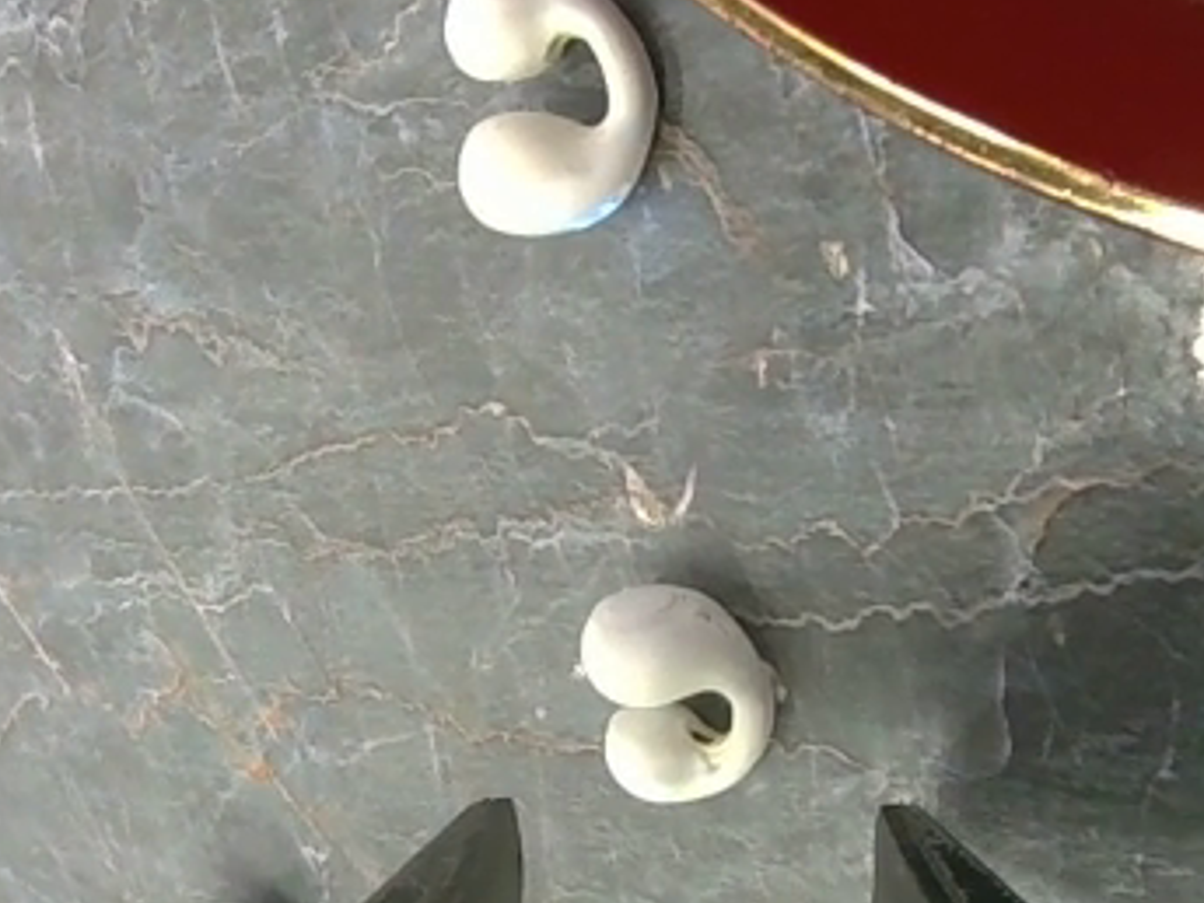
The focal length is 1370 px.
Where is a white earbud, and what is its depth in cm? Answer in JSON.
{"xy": [663, 645], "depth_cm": 15.7}
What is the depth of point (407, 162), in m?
0.172
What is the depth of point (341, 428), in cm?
20.3
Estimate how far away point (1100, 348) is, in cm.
12.2
